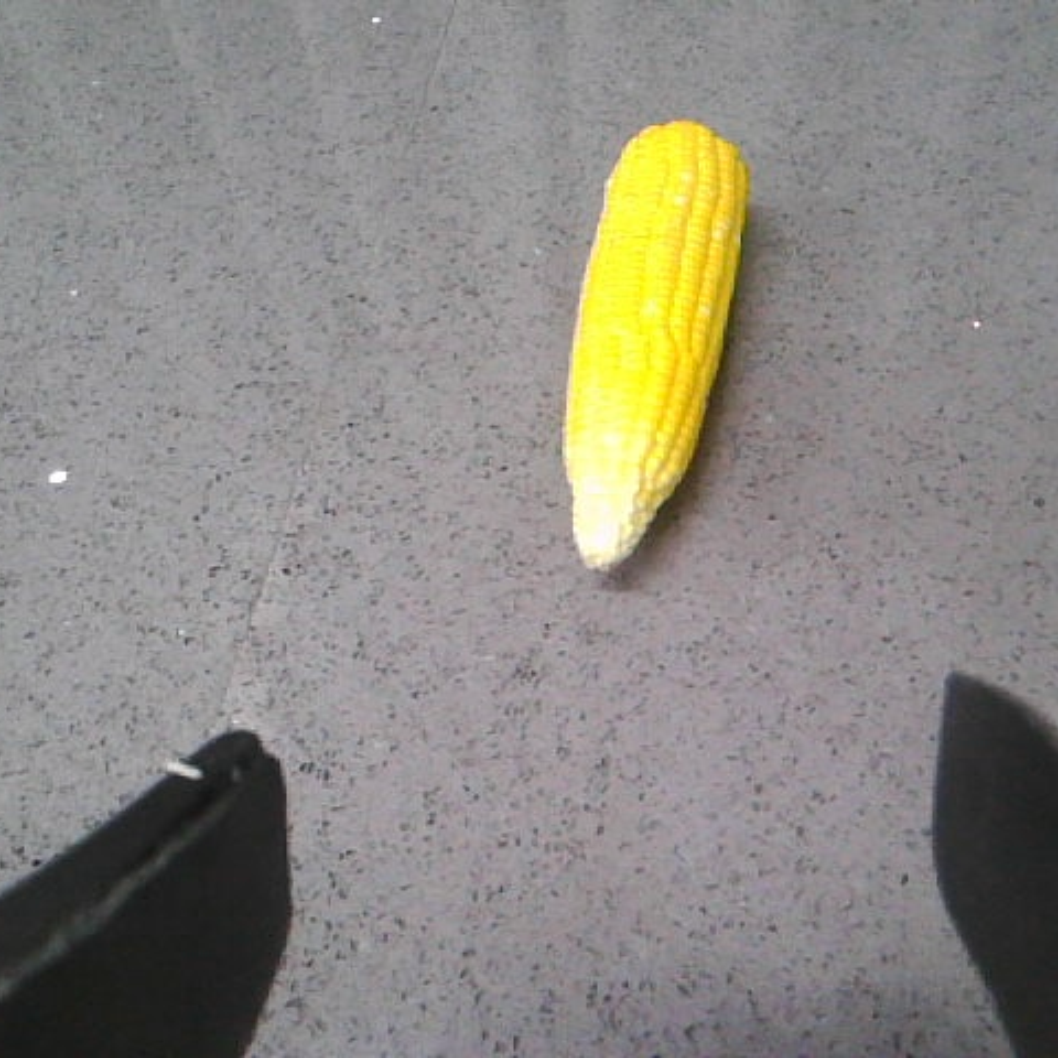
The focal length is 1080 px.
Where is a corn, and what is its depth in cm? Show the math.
Pixel: (660, 276)
Endpoints: (576, 332), (719, 359)
Size in the image = √((719 − 576)² + (359 − 332)²) = 146 px
Physical size ≈ 4.6 cm
Distance = focal length × physical size / size in the image = 1080 × 4.6 / 146 = 34.0 cm
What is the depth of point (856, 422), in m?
0.364
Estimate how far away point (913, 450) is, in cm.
35.6
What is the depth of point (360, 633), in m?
0.319
